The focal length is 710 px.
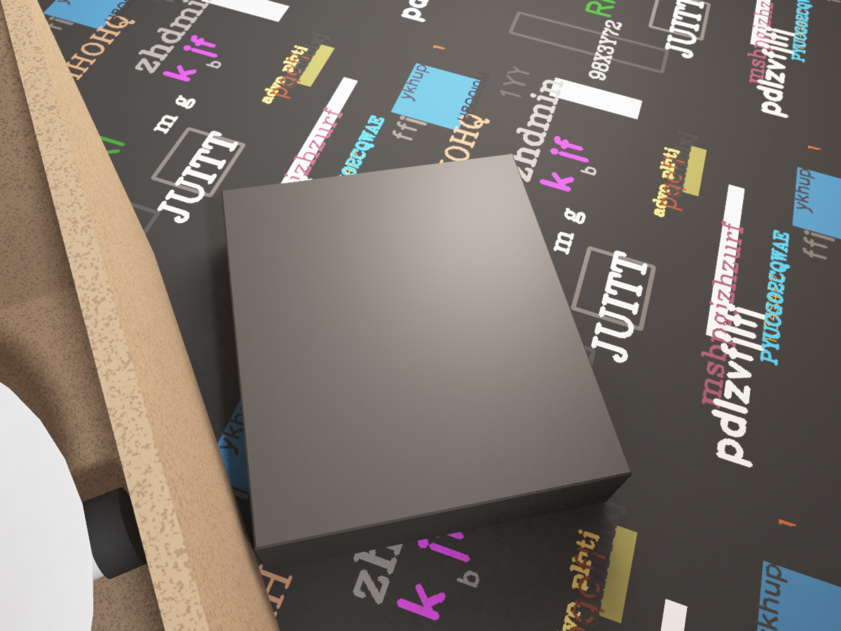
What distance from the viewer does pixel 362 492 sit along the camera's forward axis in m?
0.28

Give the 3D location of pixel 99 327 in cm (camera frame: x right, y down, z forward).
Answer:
(-7.2, 0.3, 16.0)

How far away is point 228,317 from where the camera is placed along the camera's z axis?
358 mm

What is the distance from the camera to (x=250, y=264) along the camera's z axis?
0.33 m

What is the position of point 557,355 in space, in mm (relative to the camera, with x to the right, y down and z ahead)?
(60, 18, 310)

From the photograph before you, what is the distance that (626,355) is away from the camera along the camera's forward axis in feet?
1.17

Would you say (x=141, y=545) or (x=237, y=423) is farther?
(x=237, y=423)

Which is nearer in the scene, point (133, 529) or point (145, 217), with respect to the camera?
point (133, 529)

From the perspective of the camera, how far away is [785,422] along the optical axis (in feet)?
1.12

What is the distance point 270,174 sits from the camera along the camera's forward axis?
407 millimetres

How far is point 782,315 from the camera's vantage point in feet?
1.23

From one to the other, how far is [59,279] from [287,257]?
11.8cm

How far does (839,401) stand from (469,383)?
0.19 m

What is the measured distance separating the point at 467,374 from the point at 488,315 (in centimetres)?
3.1

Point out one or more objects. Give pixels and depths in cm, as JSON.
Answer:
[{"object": "box", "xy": [407, 361], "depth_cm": 30.5}]

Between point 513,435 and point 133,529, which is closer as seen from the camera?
point 133,529

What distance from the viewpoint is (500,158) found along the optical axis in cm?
36.8

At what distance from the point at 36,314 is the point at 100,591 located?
14.1cm
